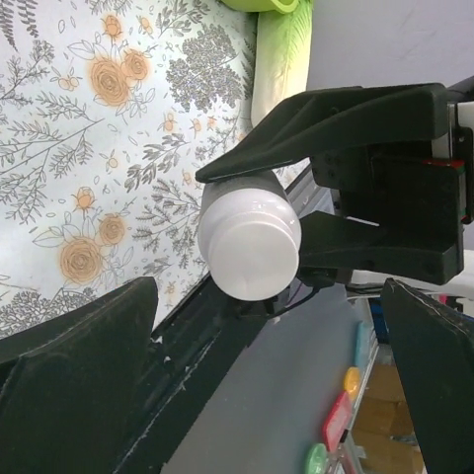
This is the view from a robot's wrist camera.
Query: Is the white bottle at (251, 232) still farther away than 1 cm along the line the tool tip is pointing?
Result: Yes.
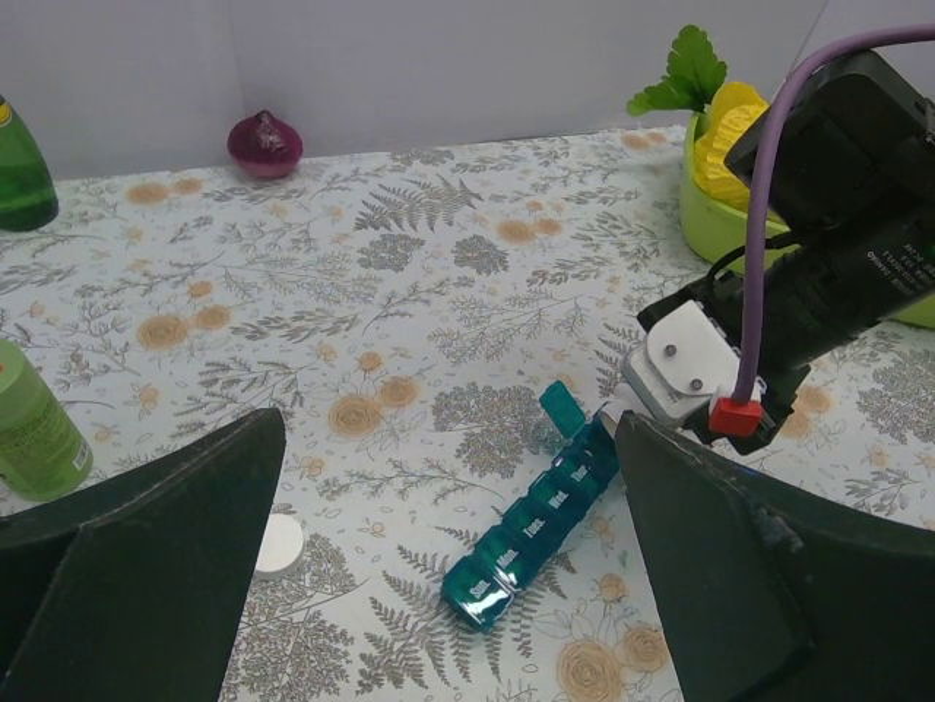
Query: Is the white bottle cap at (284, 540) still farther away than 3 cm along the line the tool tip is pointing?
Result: Yes.
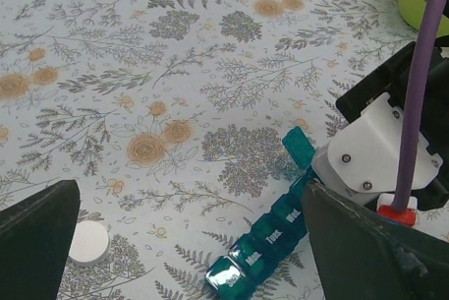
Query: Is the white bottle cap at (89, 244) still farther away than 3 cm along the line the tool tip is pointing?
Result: Yes.
